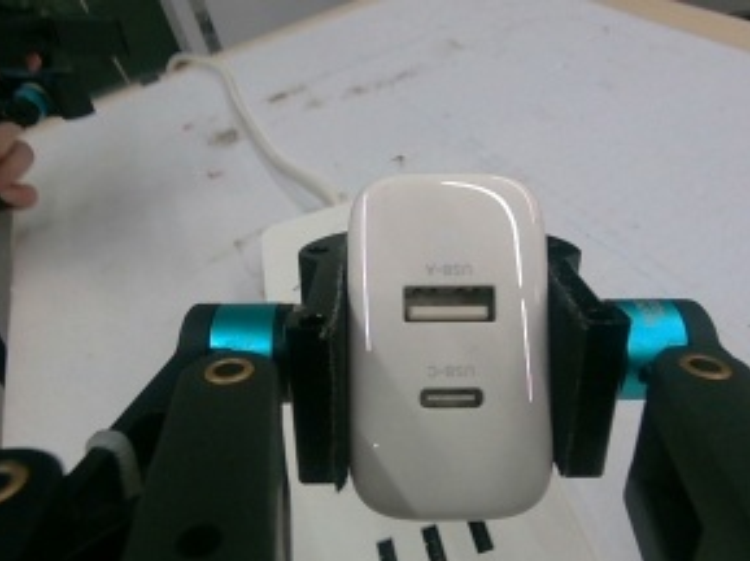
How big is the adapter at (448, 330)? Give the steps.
True size ≈ 5.9 cm
Endpoints: (446, 178), (452, 518)
Size in the image = sqrt((452 - 446)^2 + (518 - 178)^2) = 340 px
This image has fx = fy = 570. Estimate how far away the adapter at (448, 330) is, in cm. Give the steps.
Distance from the camera = focal length * true size / size in the image = 570 * 5.9 / 340 = 9.9 cm
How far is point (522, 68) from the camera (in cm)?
42.7
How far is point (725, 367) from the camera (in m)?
0.076
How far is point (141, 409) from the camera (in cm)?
7.8
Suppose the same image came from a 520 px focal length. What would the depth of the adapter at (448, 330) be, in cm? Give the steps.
Distance from the camera = focal length * true size / size in the image = 520 * 5.9 / 340 = 9.0 cm
